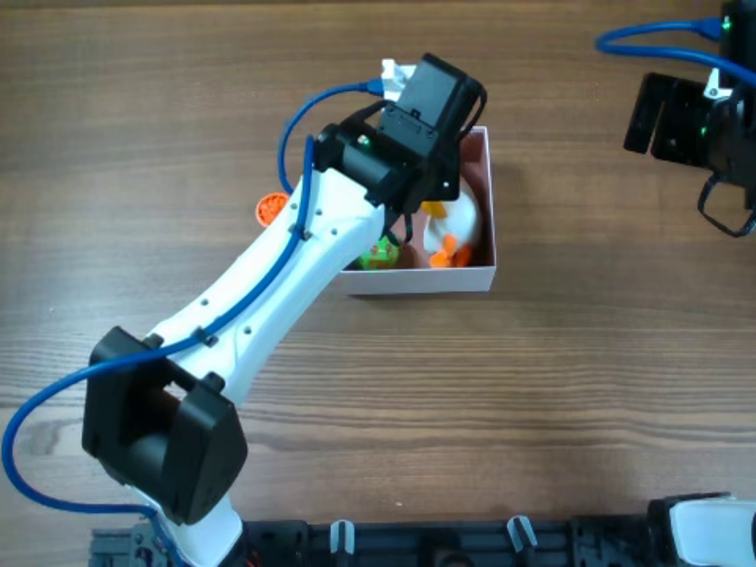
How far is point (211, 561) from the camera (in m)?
0.653
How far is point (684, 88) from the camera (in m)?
0.590
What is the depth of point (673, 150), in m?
0.606
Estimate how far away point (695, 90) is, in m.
0.590
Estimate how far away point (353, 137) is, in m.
0.528
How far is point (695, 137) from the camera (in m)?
0.582
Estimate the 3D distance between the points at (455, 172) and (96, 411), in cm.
39.4
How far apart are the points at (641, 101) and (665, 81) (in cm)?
2.5
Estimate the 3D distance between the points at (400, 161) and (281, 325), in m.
0.148
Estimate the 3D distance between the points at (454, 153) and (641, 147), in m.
0.173
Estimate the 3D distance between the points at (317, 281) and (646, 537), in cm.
44.9
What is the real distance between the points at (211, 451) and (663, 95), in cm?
46.1
